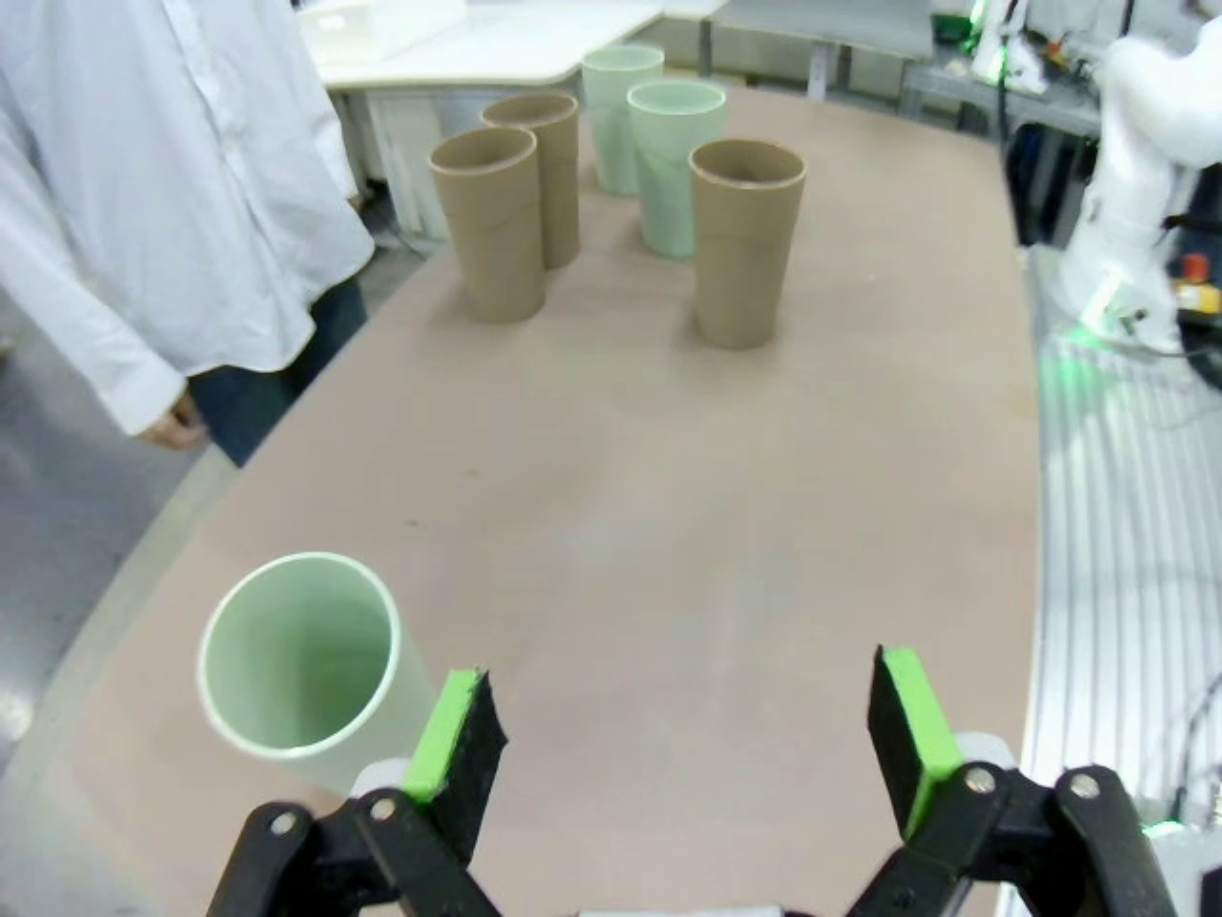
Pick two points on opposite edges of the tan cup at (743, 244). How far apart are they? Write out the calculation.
Real span ≈ 7.0 cm
Edge pixels: (695, 244), (789, 244)
Span in pixels = 789 - 695 = 94 px
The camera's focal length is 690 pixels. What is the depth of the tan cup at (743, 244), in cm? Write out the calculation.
Depth = focal length × real span / span in pixels = 690 × 7.0 / 94 = 51.4 cm
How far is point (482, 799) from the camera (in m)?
0.116
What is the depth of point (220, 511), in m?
0.485
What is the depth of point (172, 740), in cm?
36.8
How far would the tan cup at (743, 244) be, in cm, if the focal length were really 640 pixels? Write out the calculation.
Depth = focal length × real span / span in pixels = 640 × 7.0 / 94 = 47.7 cm
